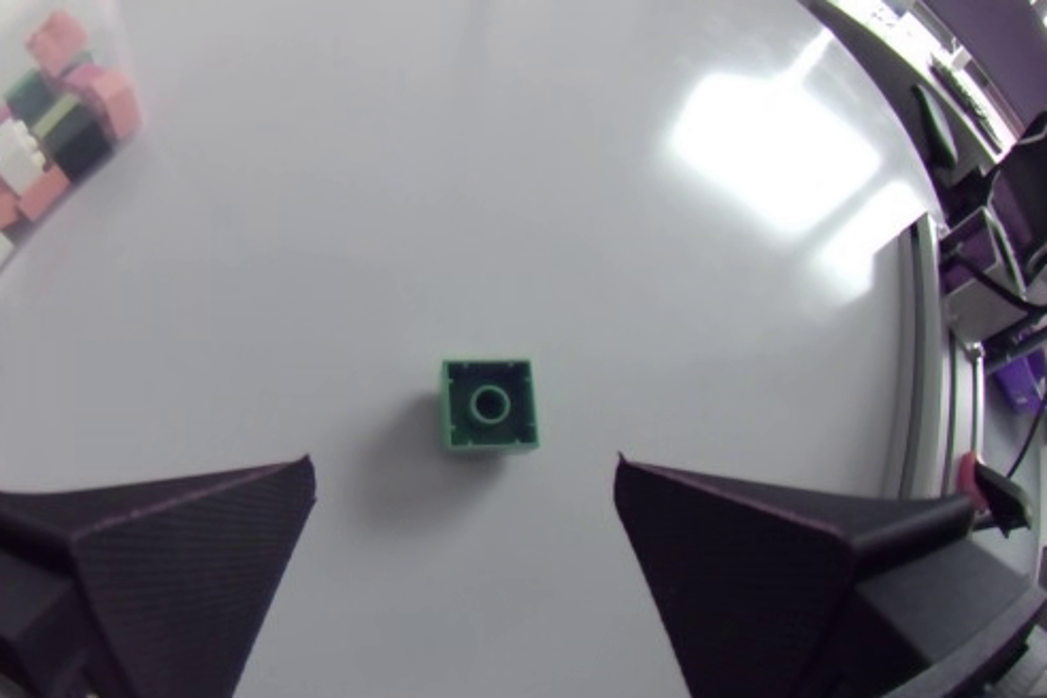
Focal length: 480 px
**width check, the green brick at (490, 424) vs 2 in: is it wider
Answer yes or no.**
No

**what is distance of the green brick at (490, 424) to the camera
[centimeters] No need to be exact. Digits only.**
16

